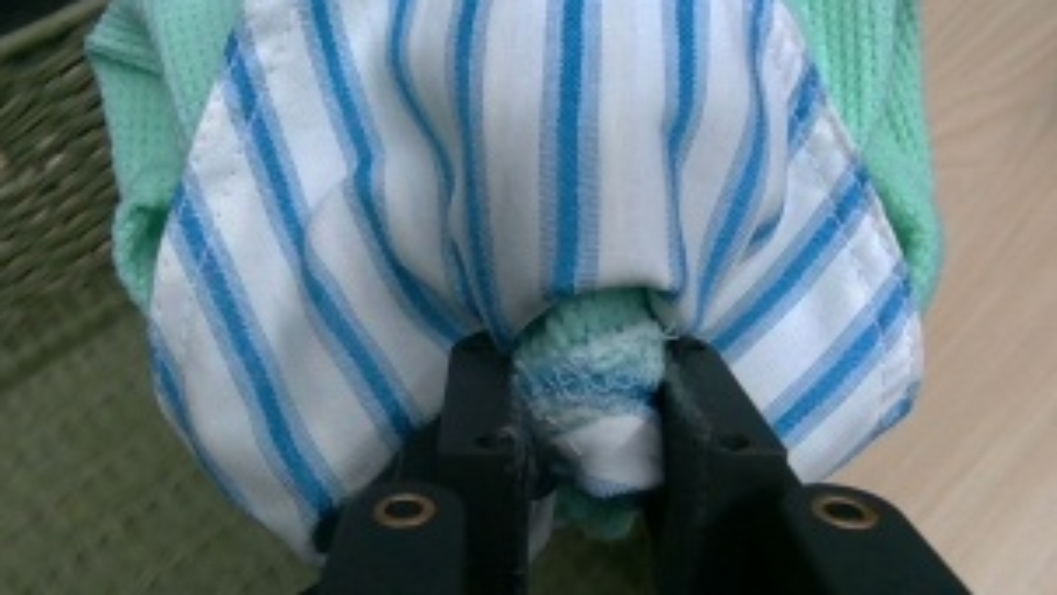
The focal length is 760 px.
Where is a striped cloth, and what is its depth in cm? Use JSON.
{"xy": [519, 124], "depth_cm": 8.5}
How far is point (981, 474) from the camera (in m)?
0.309
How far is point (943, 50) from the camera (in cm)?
41.8
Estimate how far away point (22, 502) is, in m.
0.297
